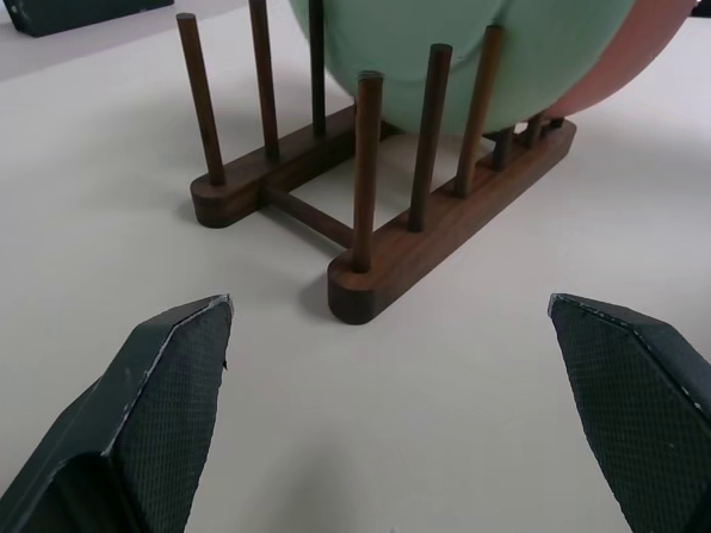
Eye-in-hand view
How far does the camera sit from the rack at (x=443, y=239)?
roughly 218mm

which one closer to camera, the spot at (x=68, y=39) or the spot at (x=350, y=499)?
the spot at (x=350, y=499)

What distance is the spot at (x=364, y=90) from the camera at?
roughly 150mm

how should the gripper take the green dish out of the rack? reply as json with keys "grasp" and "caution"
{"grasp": "pinch the exposed rim gently", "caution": "lift it clear of the pegs before moving sideways"}

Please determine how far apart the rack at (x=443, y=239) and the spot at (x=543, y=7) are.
roughly 100mm

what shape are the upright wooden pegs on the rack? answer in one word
cylindrical

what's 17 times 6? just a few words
it's 102

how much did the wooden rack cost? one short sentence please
i can't tell the rack's price from a photo.

